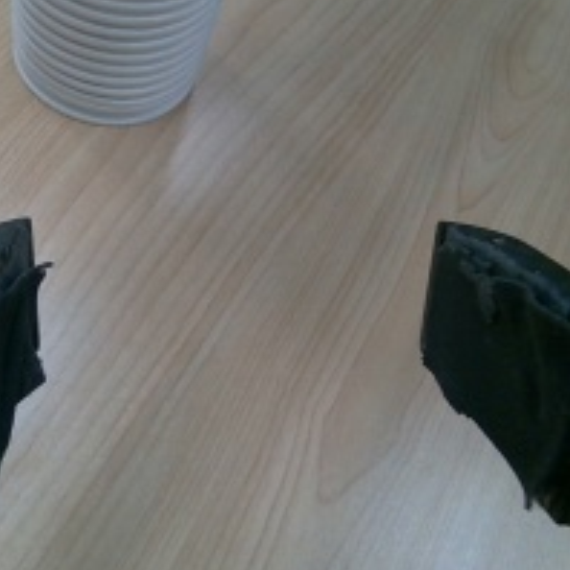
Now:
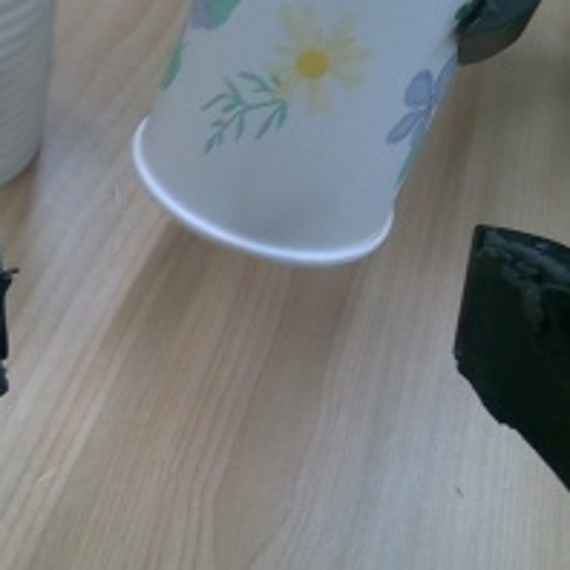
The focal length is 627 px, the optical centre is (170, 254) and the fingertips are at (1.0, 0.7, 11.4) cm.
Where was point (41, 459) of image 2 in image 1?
[171, 356]
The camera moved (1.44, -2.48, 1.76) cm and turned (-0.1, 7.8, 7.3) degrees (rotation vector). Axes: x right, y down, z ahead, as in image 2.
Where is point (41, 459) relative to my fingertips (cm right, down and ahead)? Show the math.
Same point in image 1: (171, 356)
Lens distortion: small
Without the rotation = (171, 356) rotated by (0.1, -7.8, -7.3) degrees = (98, 360)
Disparity in y = 360 - 459 = -99 px
Pixels from centre = 360 - 254 = 106 px
Depth = (focal length * move down - pixels from centre * move ahead) / disparity = (627 * (-2.48) - 106 * 1.76) / (-99) = (-1554.96 - 186.56) / (-99) = -1741.52 / (-99) = 17.6 cm
Right of the camera = (x - centre x) * depth / focal length = (41 - 170) * 17.6 / 627 = -3.6 cm
Down from the camera = (y - centre y) * depth / focal length = (459 - 254) * 17.6 / 627 = 5.8 cm
Offset = (right, down, depth) - fingertips = (-3.6, 5.8, 17.6) - (1.0, 0.7, 11.4) = (-4.6, 5.1, 6.2) cm
Between the fingers? no
